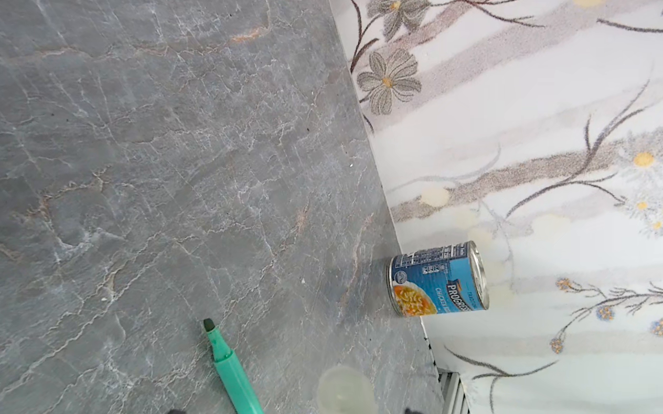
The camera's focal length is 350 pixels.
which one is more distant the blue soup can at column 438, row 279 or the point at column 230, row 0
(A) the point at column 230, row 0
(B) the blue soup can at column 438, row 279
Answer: B
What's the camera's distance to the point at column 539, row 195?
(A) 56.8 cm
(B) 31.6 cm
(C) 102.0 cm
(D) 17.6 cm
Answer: A
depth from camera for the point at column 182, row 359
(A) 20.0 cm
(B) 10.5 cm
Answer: A
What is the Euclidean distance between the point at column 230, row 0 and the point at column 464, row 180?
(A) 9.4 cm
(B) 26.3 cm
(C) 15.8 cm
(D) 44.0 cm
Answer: D
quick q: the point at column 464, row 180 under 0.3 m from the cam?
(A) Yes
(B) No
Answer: B
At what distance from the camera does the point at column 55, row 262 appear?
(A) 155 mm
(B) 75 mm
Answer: A
